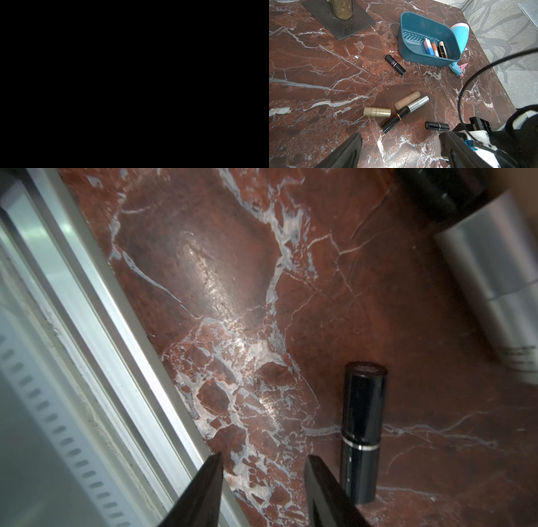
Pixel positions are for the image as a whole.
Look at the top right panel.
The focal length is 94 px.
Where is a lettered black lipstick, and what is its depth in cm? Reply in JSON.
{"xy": [395, 65], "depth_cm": 29.2}
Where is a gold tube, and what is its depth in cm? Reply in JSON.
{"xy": [376, 112], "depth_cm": 22.4}
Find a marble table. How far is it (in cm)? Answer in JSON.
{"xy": [319, 69], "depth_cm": 22.6}
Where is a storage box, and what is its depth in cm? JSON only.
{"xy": [414, 59], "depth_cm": 31.5}
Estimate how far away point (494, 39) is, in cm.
60.1
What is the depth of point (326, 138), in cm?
19.0
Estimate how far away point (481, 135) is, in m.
0.159
